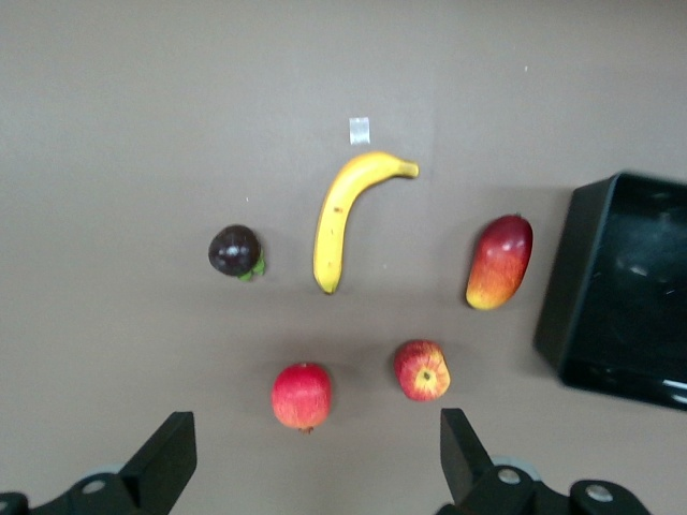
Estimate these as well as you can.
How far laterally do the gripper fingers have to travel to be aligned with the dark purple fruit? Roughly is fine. It comes to 12 cm to the left.
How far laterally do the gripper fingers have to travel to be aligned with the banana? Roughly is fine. It comes to 4 cm to the right.
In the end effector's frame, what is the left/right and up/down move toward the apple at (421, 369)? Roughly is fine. The gripper should go 10 cm to the right and 9 cm down.
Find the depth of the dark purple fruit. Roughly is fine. Roughly 48 cm from the viewpoint.
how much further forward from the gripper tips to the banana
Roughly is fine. Roughly 33 cm ahead of the tips.
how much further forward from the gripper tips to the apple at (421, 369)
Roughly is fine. Estimated 32 cm.
